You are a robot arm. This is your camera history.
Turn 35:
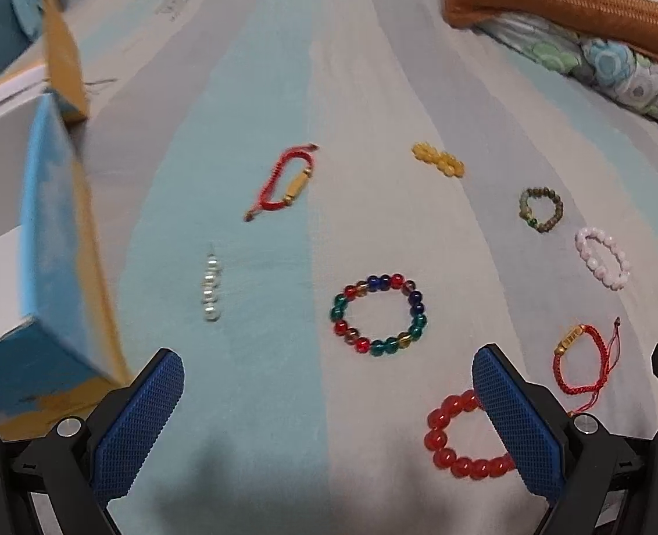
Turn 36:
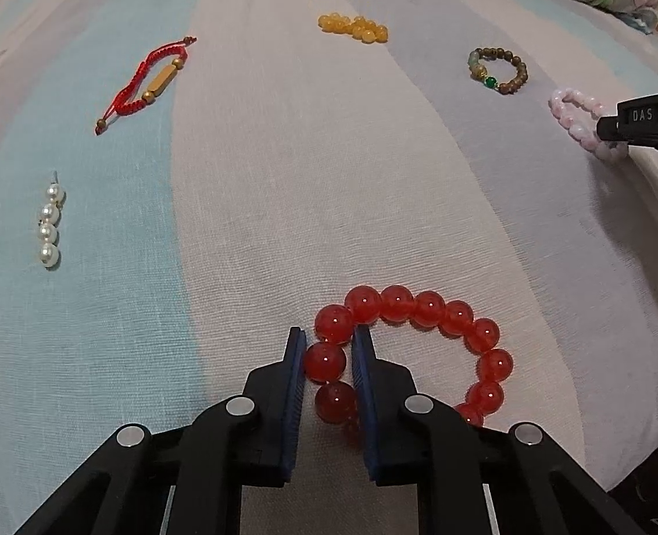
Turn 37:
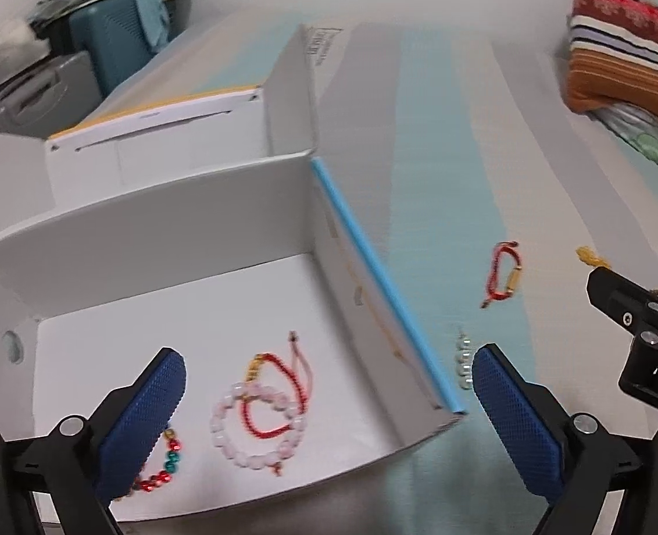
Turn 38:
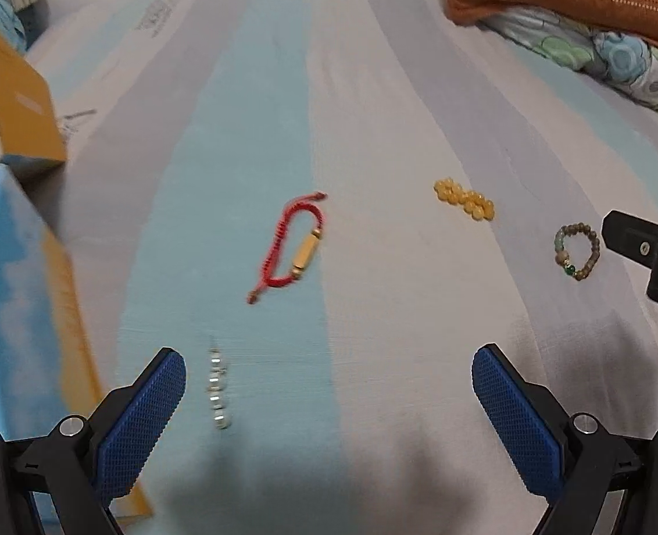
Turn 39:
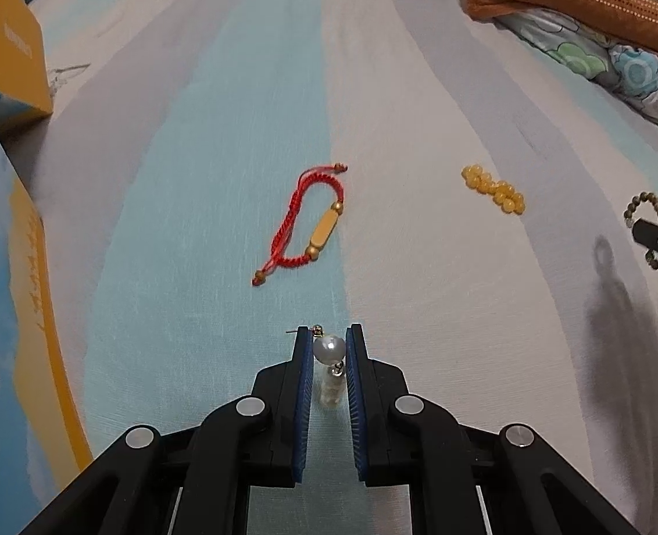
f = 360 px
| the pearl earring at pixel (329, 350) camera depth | 0.12 meters. |
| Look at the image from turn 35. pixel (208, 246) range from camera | 0.26 meters. |
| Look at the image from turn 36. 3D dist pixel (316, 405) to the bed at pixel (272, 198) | 0.09 meters. |
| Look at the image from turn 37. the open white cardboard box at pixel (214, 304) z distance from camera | 0.33 meters. |
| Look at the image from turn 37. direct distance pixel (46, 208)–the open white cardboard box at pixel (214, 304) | 0.31 meters. |
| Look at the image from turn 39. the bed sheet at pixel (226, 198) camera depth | 0.23 meters. |
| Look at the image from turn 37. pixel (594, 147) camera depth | 0.61 meters. |
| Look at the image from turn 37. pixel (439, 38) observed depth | 0.91 meters. |
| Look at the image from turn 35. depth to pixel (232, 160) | 0.33 meters. |
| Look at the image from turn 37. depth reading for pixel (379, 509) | 0.22 meters. |
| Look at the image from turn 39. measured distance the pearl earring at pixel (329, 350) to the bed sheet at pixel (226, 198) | 0.15 meters. |
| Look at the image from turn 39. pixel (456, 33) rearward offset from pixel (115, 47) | 0.13 meters. |
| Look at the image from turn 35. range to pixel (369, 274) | 0.26 meters. |
